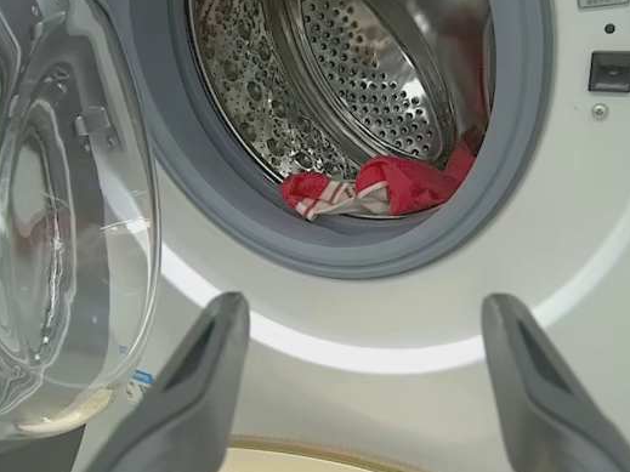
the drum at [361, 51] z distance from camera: 693 mm
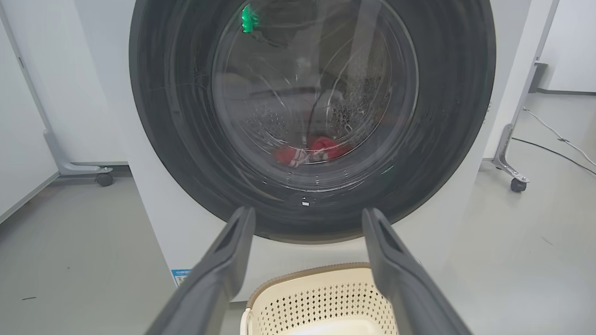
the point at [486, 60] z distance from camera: 308 mm
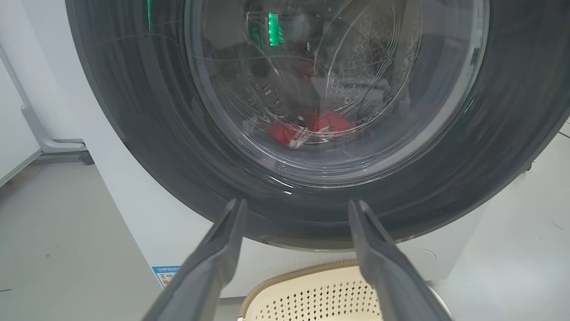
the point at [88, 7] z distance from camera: 196 mm
